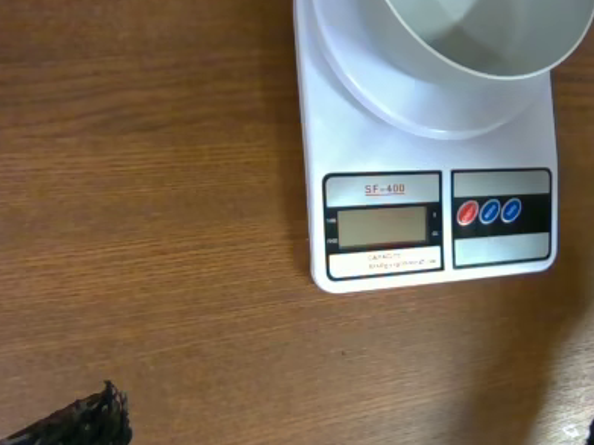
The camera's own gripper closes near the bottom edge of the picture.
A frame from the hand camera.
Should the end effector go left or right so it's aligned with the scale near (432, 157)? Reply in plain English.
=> For alignment with the scale, the direction of travel is right.
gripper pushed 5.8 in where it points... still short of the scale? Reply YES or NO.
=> YES
